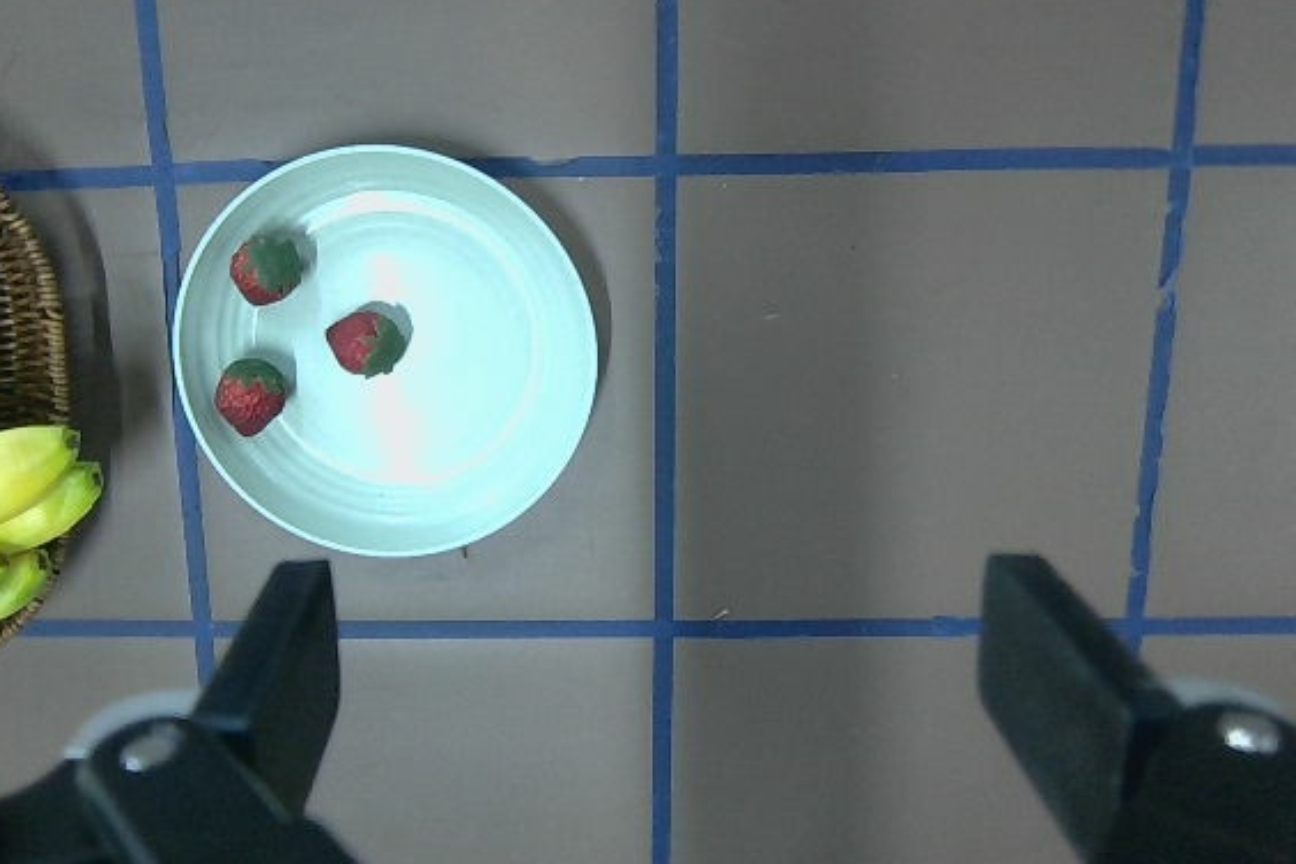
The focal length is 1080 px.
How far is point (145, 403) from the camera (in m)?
0.528
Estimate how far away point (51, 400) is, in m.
0.493
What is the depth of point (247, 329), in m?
0.511
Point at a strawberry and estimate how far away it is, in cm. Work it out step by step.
Position in the image: (251, 389)
Edges: (225, 418), (275, 367)
Span in pixels = sqrt((275 - 225)^2 + (418 - 367)^2) = 71 px
Physical span ≈ 3.2 cm
Distance = focal length * physical span / span in pixels = 1080 * 3.2 / 71 = 48.7 cm
